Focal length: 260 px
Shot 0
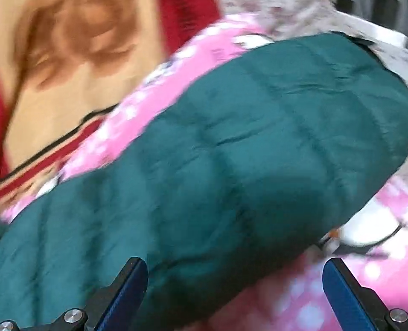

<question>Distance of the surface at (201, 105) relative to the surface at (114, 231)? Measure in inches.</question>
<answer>4.0 inches</answer>
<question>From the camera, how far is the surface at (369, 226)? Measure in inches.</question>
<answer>4.9 inches</answer>
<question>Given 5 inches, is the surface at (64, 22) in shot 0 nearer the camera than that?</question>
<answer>no</answer>
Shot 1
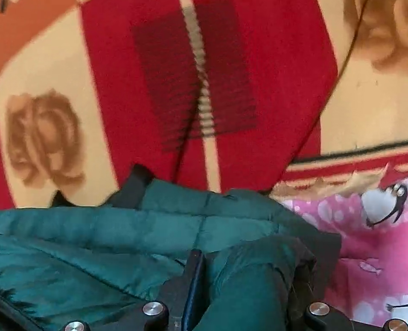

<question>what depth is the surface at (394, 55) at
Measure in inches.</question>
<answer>7.7 inches</answer>
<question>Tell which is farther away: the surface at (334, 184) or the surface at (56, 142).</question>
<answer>the surface at (56, 142)</answer>
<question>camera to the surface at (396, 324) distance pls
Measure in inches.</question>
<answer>2.2 inches</answer>
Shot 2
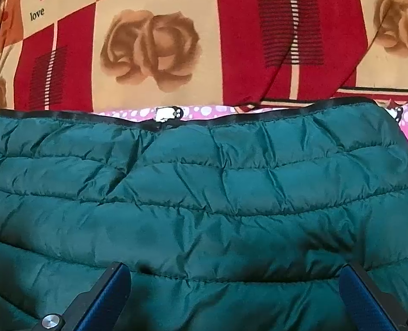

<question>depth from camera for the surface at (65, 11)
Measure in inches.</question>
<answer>18.8 inches</answer>
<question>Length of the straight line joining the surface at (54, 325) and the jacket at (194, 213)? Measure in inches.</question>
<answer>3.9 inches</answer>
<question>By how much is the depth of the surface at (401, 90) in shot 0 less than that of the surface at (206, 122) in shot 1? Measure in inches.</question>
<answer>4.0 inches</answer>
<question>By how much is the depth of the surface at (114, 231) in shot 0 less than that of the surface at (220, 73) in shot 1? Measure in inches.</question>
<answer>3.5 inches</answer>
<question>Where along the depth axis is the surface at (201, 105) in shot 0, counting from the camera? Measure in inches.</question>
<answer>7.2 inches</answer>
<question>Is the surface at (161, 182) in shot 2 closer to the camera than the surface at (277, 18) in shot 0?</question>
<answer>yes</answer>
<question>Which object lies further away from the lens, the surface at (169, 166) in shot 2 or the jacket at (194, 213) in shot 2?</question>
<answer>the surface at (169, 166) in shot 2</answer>
